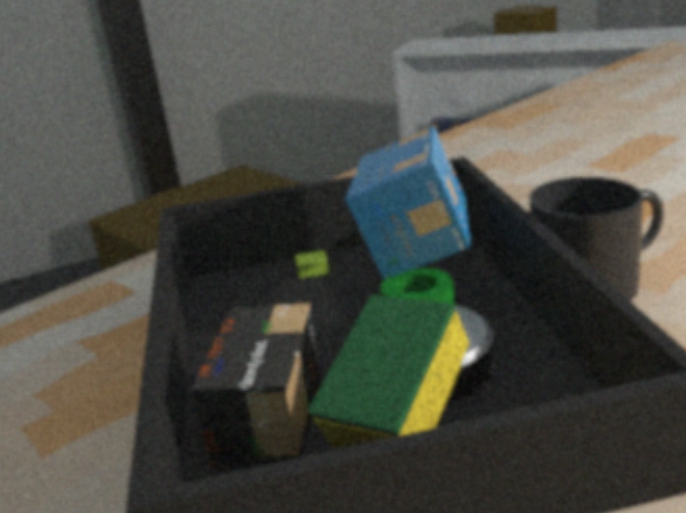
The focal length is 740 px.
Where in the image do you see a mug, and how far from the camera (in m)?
(605, 233), 0.561 m

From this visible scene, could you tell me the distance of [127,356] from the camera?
617 millimetres

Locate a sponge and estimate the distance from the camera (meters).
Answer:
[391, 372], 0.437 meters

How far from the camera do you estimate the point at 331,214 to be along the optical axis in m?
0.73

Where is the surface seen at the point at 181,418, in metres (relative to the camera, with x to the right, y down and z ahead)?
(-0.109, 0.111, 0.513)

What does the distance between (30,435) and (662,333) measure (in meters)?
0.43

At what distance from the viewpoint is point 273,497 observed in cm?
36.0

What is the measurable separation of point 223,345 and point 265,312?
0.04 meters

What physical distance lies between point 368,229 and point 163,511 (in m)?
0.26

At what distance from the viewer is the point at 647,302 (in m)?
0.59

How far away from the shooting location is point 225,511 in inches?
14.09

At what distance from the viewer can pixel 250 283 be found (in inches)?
27.65

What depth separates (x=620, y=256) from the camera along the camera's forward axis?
1.878ft

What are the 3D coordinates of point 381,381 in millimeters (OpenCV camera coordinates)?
(23, 73, 436)

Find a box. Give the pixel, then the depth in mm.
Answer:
(408,204), 538 mm

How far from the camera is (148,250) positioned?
7.482 feet
